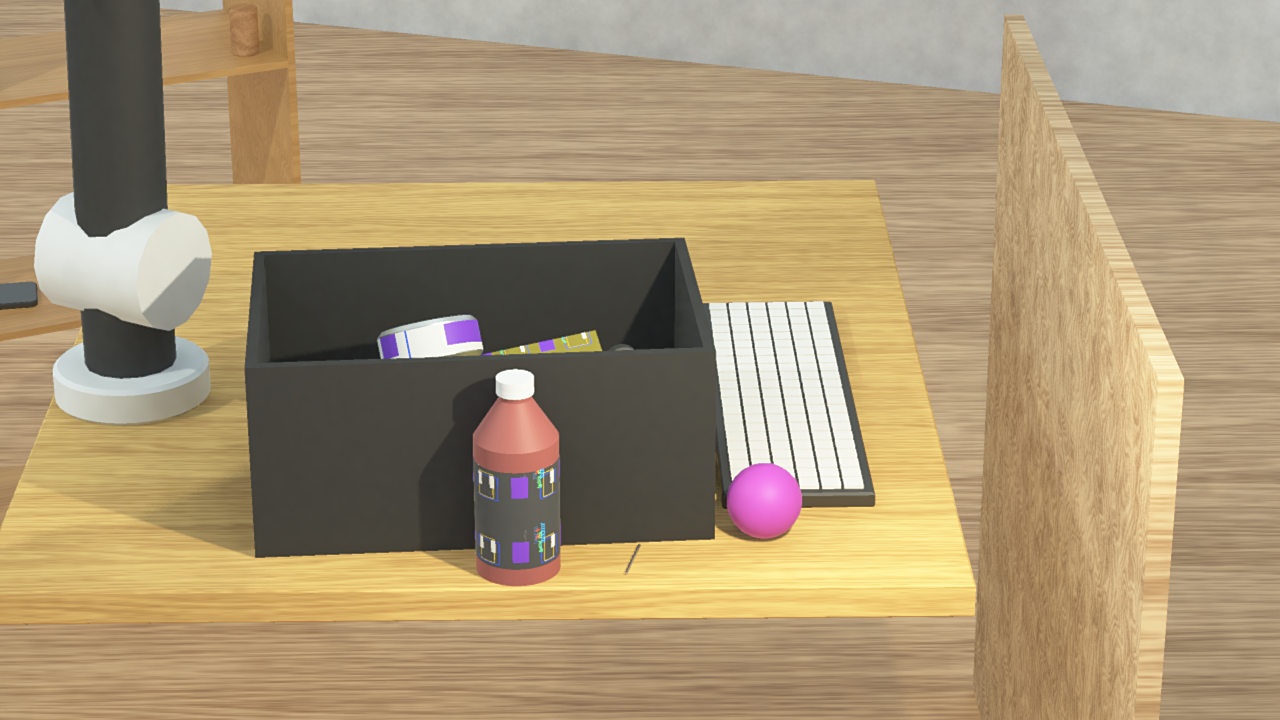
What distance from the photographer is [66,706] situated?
3.582 m

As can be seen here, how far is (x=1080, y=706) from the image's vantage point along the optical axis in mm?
2801

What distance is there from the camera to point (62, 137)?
5.454 metres

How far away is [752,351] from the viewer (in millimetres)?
2874

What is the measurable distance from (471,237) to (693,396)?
75.2 cm

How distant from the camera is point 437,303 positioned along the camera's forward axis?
106.90 inches

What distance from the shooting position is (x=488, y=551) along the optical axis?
247.0 centimetres

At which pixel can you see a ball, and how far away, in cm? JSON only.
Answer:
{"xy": [764, 500], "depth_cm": 251.5}

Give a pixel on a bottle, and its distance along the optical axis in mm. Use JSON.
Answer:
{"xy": [516, 487], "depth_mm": 2438}

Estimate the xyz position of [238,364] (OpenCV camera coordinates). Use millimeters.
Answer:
(-379, 4, 2891)

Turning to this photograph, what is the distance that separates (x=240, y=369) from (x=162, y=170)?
0.237 metres

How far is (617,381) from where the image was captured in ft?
8.156

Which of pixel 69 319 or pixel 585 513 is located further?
pixel 69 319

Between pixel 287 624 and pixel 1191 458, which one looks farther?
pixel 1191 458

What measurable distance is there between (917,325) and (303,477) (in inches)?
89.10

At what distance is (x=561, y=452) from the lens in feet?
8.223

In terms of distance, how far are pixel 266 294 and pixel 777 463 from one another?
0.473m

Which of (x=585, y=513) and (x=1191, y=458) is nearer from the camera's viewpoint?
(x=585, y=513)

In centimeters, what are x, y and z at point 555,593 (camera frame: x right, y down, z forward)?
(-6.8, 18.8, 247.2)
